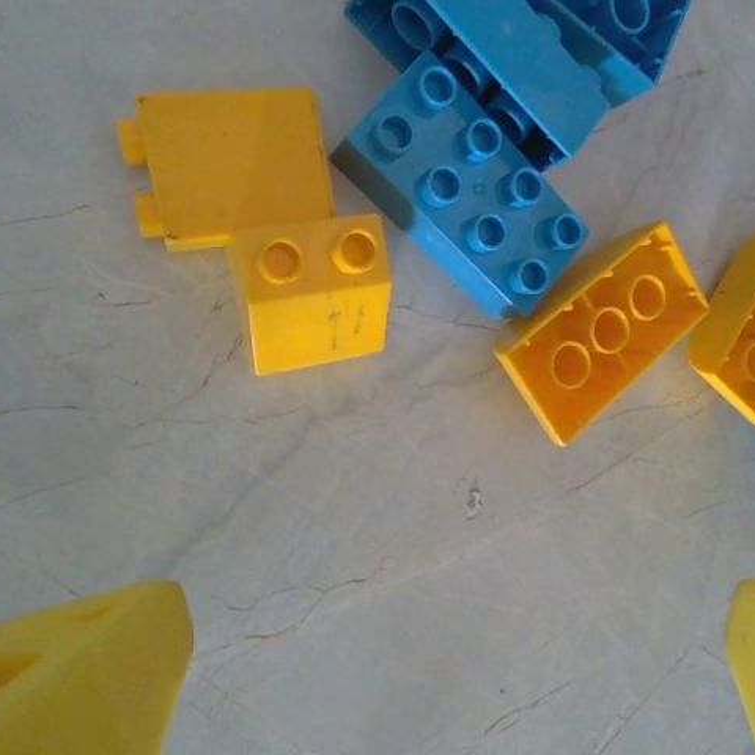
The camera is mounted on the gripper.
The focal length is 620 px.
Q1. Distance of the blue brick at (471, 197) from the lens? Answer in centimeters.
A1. Approximately 15.4 centimeters.

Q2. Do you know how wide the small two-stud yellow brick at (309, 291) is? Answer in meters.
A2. Approximately 0.031 meters.

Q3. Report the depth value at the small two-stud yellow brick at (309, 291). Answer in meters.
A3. Approximately 0.130 meters.

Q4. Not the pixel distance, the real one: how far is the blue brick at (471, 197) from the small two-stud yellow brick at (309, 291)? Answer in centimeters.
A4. Approximately 5.0 centimeters.

